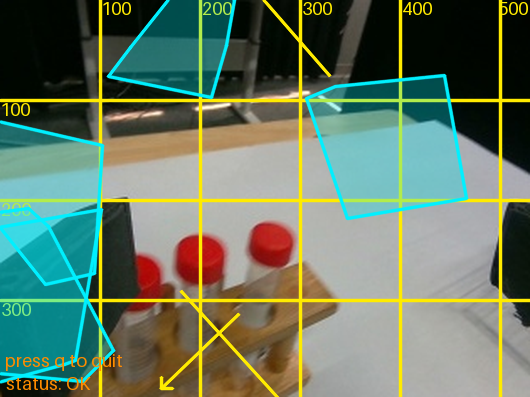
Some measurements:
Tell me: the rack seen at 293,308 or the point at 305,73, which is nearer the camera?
The rack seen at 293,308
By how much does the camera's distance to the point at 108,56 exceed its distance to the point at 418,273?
123.4cm
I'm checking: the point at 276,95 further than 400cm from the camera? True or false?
False
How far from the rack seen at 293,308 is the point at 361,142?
41.9cm
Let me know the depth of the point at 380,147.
55.7cm
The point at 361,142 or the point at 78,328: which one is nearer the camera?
The point at 78,328
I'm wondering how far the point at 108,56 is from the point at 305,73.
145.8cm
